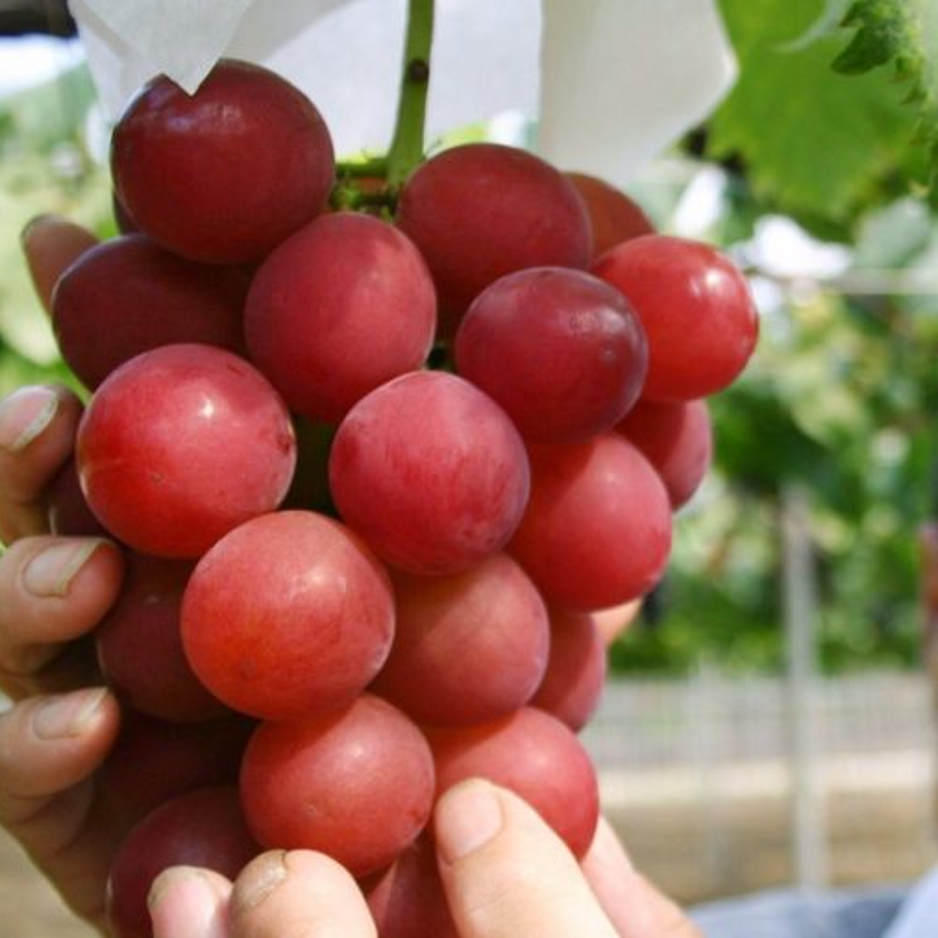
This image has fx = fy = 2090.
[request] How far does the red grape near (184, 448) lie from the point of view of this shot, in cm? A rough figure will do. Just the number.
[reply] 30
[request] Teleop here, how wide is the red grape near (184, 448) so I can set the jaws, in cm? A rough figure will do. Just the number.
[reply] 3
